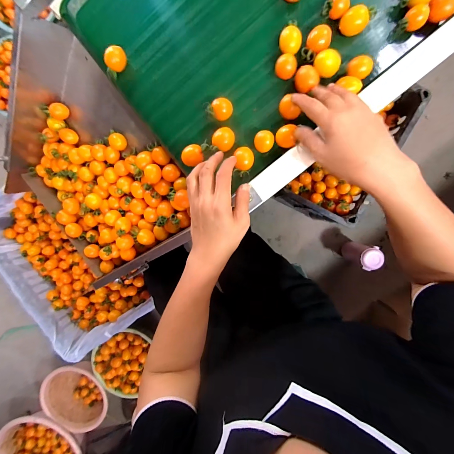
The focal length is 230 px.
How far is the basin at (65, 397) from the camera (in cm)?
94.7
